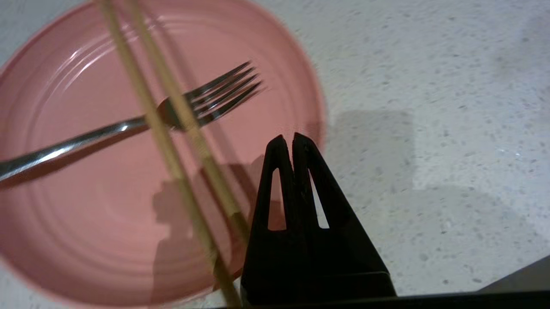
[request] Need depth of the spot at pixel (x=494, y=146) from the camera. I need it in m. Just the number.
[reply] 0.175
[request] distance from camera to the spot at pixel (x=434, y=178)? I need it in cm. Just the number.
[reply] 17.4
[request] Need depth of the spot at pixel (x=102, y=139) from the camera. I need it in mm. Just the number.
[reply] 188
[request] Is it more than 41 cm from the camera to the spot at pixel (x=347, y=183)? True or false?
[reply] False
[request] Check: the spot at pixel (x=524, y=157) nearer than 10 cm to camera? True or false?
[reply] False
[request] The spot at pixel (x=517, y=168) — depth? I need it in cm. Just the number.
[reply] 17.1
